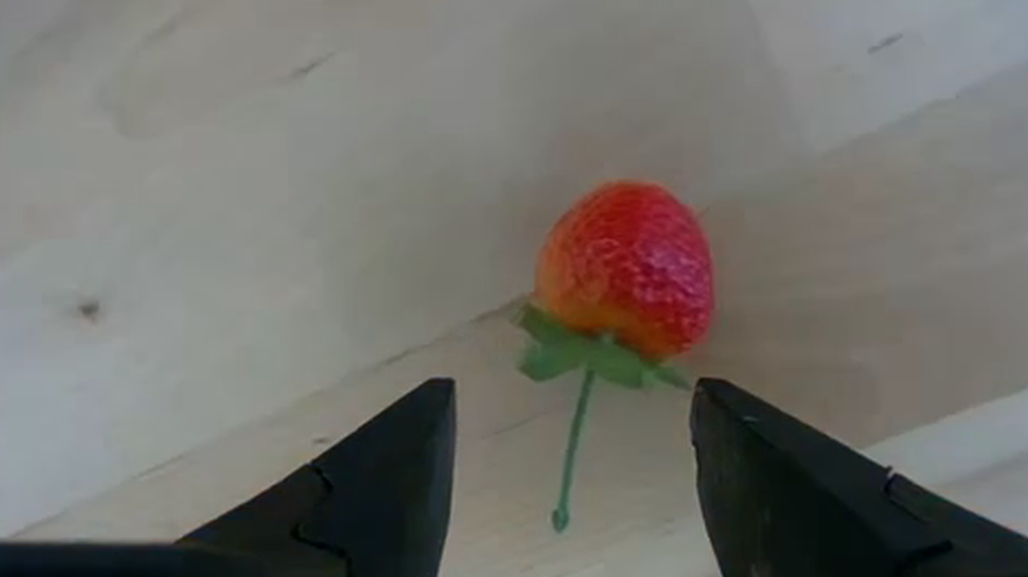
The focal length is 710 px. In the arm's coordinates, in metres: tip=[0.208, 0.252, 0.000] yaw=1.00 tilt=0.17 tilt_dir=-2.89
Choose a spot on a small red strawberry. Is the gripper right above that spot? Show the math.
Small red strawberry: at (622, 312)
Where the gripper would land: (574, 387)
Gap right in the picture ≈ 0.007 m
Gap up in the picture ≈ 0.017 m
Picture right, in the arm's axes = (cos(yaw), sin(yaw)) = (cos(1.00), sin(1.00)) = (0.540, 0.841)
Picture up, in the arm's axes = (-sin(yaw), cos(yaw)) = (-0.841, 0.540)
Move = gap right × picture right + gap up × picture up = 0.007 × (0.540, 0.841) + 0.017 × (-0.841, 0.540) = (-0.011, 0.015) m
Goal = tip + move = (0.208, 0.252) + (-0.011, 0.015) = (0.197, 0.267) m
Distance to move = √((-0.011)² + 0.015²) = 0.019 m
Lined up (within 0.02 m)? 0.019 < 0.02, so yes
